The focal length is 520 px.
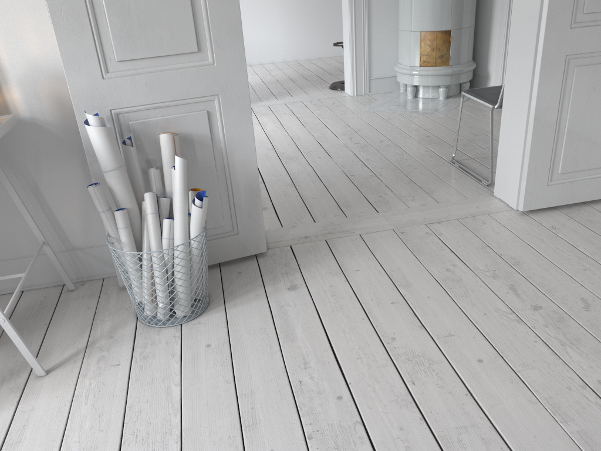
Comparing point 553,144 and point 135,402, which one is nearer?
point 135,402

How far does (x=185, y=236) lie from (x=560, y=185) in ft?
6.13

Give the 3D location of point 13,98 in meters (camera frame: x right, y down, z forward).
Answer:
(-1.10, -0.48, 2.00)

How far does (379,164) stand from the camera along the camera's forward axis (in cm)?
347

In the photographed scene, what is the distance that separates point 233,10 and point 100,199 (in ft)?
2.84

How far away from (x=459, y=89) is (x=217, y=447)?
452cm

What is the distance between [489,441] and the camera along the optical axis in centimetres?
143

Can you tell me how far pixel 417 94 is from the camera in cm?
511

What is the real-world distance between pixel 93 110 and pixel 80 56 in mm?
195

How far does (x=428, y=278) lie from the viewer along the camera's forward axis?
218 centimetres

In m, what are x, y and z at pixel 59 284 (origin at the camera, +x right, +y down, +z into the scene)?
(-1.08, 0.27, 2.34)

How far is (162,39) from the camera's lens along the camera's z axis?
1.92 m

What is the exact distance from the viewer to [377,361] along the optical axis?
5.71 feet

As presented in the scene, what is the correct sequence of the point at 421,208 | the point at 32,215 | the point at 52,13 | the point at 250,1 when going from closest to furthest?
1. the point at 52,13
2. the point at 32,215
3. the point at 421,208
4. the point at 250,1

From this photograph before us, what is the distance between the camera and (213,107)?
6.88 ft

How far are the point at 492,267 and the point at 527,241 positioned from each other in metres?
0.31

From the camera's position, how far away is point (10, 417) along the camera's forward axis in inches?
64.1

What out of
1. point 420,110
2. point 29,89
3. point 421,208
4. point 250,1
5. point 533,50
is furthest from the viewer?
point 250,1

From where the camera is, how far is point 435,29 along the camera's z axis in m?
4.69

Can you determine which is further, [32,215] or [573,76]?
[573,76]

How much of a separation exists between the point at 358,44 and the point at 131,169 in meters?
3.76

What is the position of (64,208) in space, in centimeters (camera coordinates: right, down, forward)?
(-100, -7, 221)

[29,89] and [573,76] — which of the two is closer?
[29,89]
